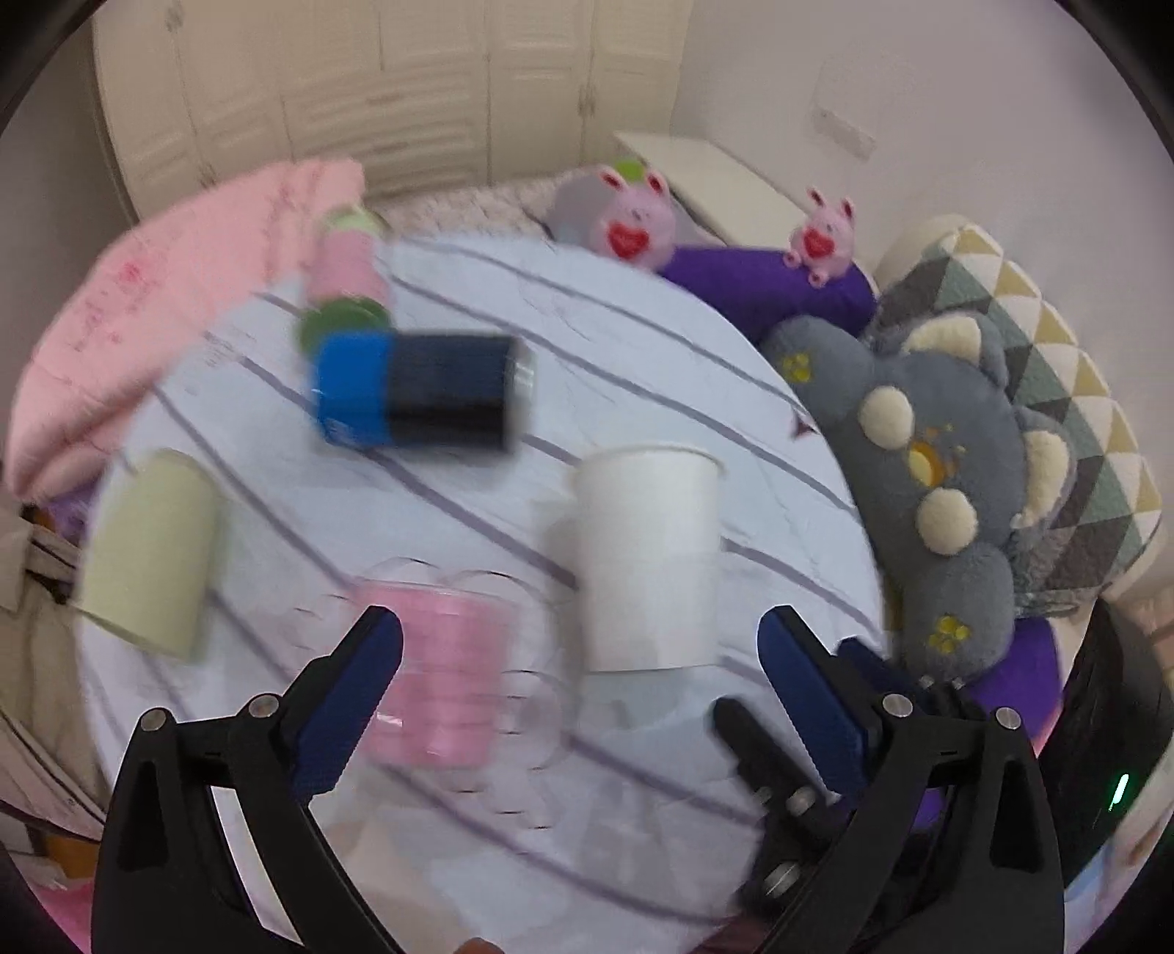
What's the end-to-end length of the white paper cup at (650, 531) in millimetres?
86 mm

Q: distance between the white paper cup at (650, 531) and the pink cup at (438, 710) in millimetres?
101 mm

Planning a pinch grasp on the white paper cup at (650, 531): how wide is it in millimetres?
57 mm

What's farther from the viewpoint: the white paper cup at (650, 531) or the pink cup at (438, 710)?
the white paper cup

